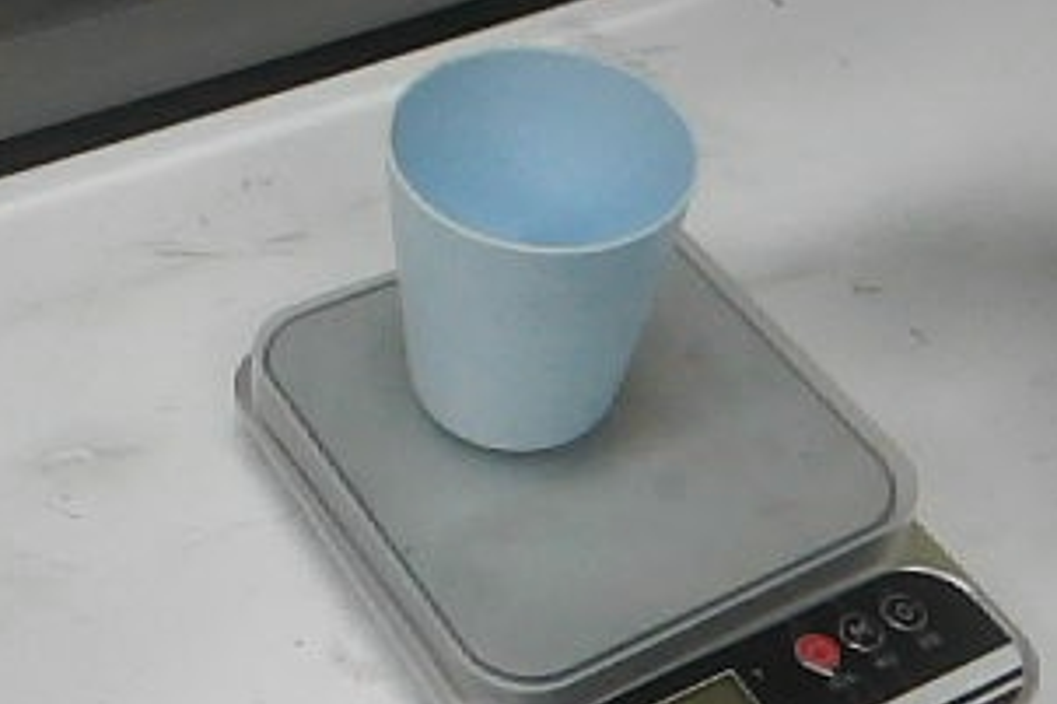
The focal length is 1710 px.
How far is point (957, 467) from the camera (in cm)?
51.4
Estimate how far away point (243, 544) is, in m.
0.478
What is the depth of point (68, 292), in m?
0.538
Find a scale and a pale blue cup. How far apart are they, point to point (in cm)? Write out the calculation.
Scale: pixel (677, 614), depth ≈ 42.8 cm
Pale blue cup: pixel (544, 166), depth ≈ 44.1 cm
Difference across the image ≈ 11.9 cm
Depth difference = 44.1 - 42.8 = 1.3 cm
Straight-line distance = √(difference across the image² + depth difference²) = √(11.9² + 1.3²) = 12.0 cm
